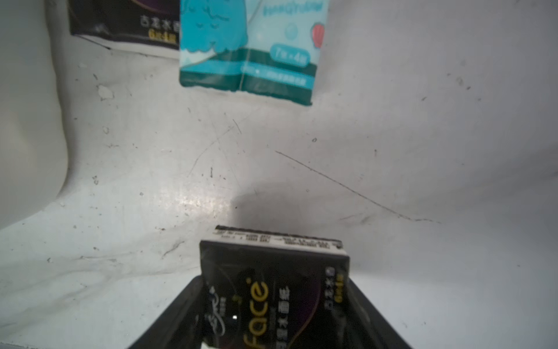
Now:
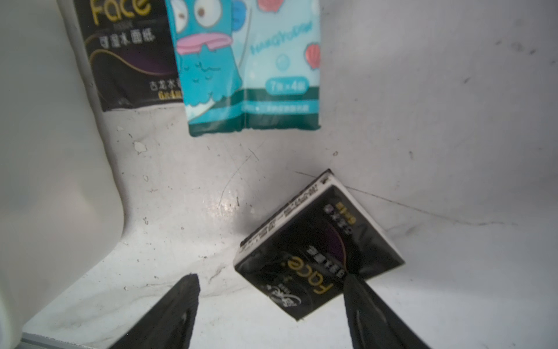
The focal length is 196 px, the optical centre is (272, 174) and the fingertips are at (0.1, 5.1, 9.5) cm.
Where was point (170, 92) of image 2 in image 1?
[163, 34]
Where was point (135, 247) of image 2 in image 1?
[75, 210]
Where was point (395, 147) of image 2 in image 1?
[365, 143]
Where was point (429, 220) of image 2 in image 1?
[381, 212]
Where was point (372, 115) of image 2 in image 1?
[351, 111]
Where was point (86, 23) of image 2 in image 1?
out of view
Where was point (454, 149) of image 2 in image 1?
[407, 154]
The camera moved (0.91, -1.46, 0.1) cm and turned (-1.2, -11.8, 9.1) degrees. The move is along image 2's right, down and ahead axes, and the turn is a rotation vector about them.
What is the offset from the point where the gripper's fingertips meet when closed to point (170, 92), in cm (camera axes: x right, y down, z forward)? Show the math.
In image 1: (163, 34)
Lens distortion: small, but non-square pixels can throw off triangulation
Depth ≈ 8.3 cm
Right of the camera ≈ -4.3 cm
Down from the camera ≈ -3.3 cm
Offset = (right, down, depth) − fingertips = (-4.3, -3.3, 8.3) − (0.1, 5.1, 9.5) = (-4.4, -8.4, -1.2) cm
Between the fingers? no
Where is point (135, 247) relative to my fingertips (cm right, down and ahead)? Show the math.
In image 1: (75, 210)
Lens distortion: small, but non-square pixels can throw off triangulation
Depth ≈ 14.2 cm
Right of the camera ≈ -9.9 cm
Down from the camera ≈ 4.9 cm
Offset = (right, down, depth) − fingertips = (-9.9, 4.9, 14.2) − (0.1, 5.1, 9.5) = (-10.0, -0.2, 4.7) cm
Between the fingers? no
